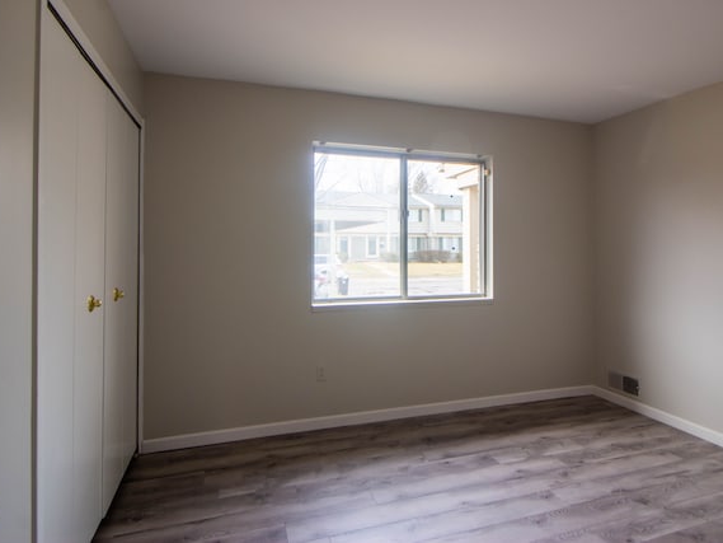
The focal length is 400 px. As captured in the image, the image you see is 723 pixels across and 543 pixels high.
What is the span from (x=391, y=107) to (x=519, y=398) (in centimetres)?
268

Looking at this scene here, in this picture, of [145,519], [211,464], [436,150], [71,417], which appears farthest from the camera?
[436,150]

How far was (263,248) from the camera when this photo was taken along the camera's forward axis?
2.85 m

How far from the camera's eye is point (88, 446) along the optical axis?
1.69m

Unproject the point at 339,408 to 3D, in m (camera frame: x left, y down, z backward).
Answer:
(0.16, 1.04, -3.04)

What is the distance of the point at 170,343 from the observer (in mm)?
2693

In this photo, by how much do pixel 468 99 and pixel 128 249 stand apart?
2.61m

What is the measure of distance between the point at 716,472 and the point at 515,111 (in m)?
2.87

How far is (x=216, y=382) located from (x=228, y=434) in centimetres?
37

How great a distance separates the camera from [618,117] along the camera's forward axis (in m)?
3.42

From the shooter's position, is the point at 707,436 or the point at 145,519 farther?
the point at 707,436

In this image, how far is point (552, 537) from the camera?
1838 millimetres

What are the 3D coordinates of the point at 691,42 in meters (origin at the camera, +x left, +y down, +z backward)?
(-1.86, -1.29, -2.22)

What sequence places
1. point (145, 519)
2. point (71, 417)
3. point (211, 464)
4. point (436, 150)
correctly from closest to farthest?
point (71, 417) → point (145, 519) → point (211, 464) → point (436, 150)

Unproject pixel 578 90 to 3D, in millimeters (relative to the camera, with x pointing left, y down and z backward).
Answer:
(-1604, -1332, -2921)

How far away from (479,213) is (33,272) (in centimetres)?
310

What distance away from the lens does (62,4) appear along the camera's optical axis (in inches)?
53.2

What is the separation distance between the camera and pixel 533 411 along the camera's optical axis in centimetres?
332

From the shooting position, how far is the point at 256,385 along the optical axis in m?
2.86

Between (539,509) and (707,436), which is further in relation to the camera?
(707,436)

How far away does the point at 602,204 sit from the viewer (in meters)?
3.60

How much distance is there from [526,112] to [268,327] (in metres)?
2.76

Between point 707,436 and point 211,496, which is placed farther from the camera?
point 707,436
